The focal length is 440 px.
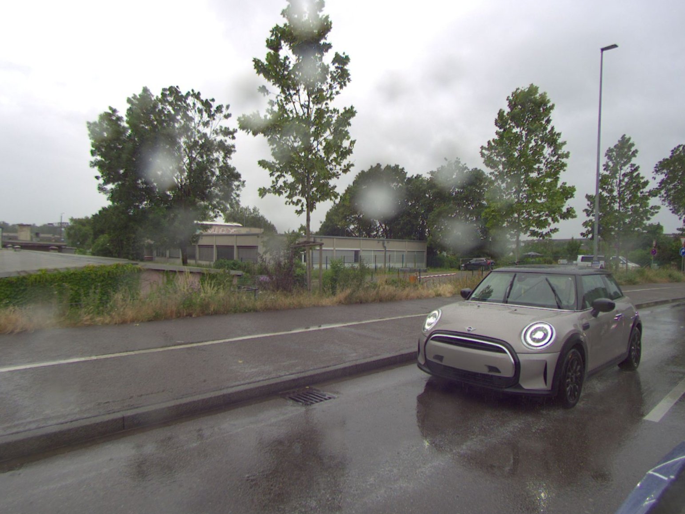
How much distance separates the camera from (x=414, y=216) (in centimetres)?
7514

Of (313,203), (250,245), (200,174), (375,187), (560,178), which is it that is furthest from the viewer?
(375,187)

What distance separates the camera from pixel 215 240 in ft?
173

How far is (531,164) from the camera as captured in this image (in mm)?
20061

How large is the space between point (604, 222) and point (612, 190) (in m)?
4.98

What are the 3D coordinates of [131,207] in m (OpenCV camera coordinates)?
(-15.35, -3.48, 31.08)

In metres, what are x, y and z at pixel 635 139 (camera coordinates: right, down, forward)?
(17.30, -6.71, 27.68)

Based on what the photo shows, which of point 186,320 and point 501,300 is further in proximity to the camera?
point 186,320

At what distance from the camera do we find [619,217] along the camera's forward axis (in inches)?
1107

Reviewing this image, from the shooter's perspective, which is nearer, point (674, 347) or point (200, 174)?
point (674, 347)

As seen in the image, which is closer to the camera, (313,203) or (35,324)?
(35,324)

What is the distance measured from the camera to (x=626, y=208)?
29424 millimetres

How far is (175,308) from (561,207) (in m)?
17.0

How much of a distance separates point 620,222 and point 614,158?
12.5 feet

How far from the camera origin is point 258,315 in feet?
29.1

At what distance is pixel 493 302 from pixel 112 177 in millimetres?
31652

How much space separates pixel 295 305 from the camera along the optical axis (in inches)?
411

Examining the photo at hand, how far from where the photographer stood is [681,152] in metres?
49.1

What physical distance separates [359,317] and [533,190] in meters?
13.2

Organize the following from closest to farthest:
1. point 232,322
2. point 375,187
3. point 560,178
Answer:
point 232,322 < point 560,178 < point 375,187

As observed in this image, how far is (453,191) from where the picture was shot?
66865mm

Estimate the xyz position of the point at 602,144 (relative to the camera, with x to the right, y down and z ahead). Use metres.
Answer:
(13.70, -5.74, 24.55)

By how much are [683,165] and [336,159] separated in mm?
57776
